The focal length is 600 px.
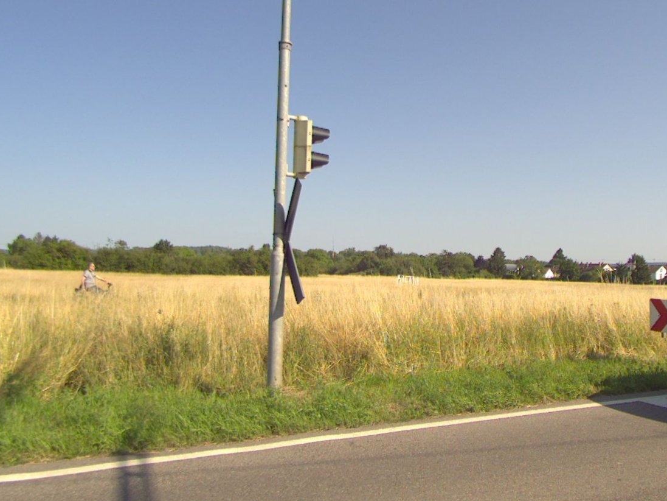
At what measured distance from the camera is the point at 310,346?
778 centimetres

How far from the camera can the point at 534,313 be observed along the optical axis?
10.1 meters

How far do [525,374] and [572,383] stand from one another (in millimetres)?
629

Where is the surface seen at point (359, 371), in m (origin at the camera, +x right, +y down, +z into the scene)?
(0.32, 1.42, 7.31)

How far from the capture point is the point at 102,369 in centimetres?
669

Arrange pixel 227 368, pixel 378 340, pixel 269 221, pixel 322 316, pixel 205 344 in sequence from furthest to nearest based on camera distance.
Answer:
pixel 322 316, pixel 378 340, pixel 205 344, pixel 227 368, pixel 269 221

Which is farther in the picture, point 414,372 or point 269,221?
point 414,372

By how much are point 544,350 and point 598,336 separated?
1952 millimetres

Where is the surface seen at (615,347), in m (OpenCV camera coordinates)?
(4.11, 1.36, 8.52)

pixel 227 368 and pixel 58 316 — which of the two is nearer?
pixel 227 368

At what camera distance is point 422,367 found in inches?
274

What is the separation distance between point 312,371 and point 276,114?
3013 mm

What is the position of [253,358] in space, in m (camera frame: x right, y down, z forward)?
(-1.00, 1.30, 7.49)

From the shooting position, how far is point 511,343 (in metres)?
9.57

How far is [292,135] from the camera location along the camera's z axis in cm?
639

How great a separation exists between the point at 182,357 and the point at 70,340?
4.91 ft

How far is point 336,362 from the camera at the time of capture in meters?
7.34

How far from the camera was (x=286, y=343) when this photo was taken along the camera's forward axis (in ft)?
25.2

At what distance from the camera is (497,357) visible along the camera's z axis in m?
8.55

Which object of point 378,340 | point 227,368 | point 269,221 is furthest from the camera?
point 378,340

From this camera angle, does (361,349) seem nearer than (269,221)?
No

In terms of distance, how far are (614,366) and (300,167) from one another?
5246 mm

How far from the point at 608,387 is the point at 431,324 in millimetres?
2594
